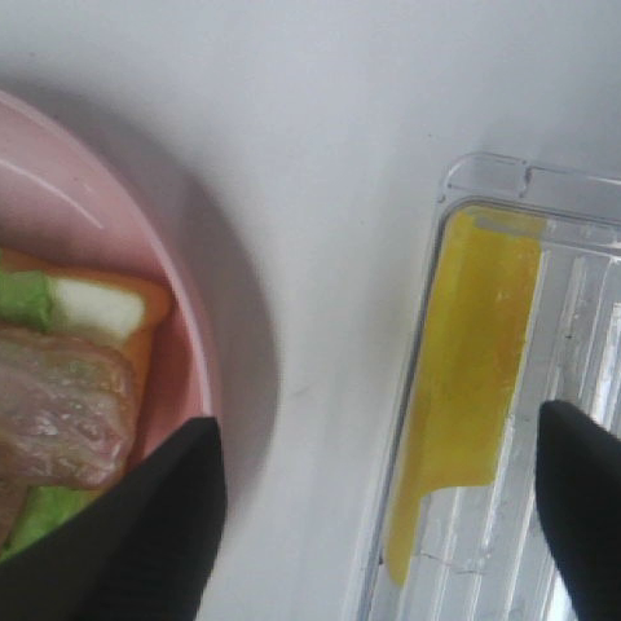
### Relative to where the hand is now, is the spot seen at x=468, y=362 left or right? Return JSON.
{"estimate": "right"}

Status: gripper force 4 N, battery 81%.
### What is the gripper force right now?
4 N

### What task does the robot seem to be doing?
Possibly handling food items

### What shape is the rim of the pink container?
The part of its rim in view is curved, as if it were round.

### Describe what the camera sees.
A pink bowl holding what look like pieces of food sits on the left of a pale surface. On the right is a clear plastic tray or case with a flat yellow piece in it. Two dark, blurry gripper fingers show at the lower edges.

